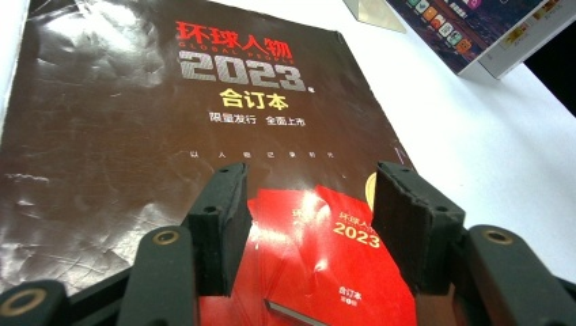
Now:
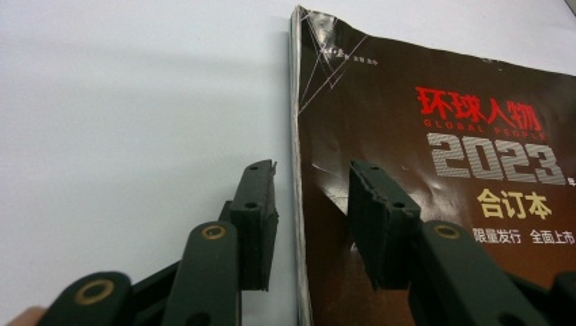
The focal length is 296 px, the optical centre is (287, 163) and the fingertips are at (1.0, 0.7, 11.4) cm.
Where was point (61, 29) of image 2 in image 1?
out of view
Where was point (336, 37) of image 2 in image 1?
out of view
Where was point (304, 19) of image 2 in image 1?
out of view
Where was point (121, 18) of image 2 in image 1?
out of view
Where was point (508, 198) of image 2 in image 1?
[250, 96]
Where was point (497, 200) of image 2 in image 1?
[239, 96]
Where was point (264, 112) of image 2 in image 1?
out of view
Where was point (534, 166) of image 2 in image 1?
[279, 78]
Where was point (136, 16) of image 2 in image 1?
out of view
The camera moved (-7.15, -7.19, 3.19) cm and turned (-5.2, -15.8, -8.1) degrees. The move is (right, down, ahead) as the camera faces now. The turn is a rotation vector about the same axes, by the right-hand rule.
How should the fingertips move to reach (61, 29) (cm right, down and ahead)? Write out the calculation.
Match in image 1: out of view, so can't triangulate
Depth by eye ≈ 12.1 cm
Right of the camera ≈ -9.4 cm
Down from the camera ≈ -5.5 cm
Offset = (right, down, depth) − fingertips = (-9.4, -5.5, 12.1) − (1.0, 0.7, 11.4) = (-10.4, -6.2, 0.7) cm
Would closing now pinch that exact spot? no
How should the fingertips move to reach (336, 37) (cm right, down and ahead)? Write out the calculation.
Match in image 1: out of view, so can't triangulate
Depth by eye ≈ 14.9 cm
Right of the camera = (x − centre x) × depth / focal length = (336 − 287) × 14.9 / 296 = 2.5 cm
Down from the camera = (y − centre y) × depth / focal length = (37 − 163) × 14.9 / 296 = -6.3 cm
Offset = (right, down, depth) − fingertips = (2.5, -6.3, 14.9) − (1.0, 0.7, 11.4) = (1.5, -7.0, 3.5) cm
Would closing now pinch that exact spot? no
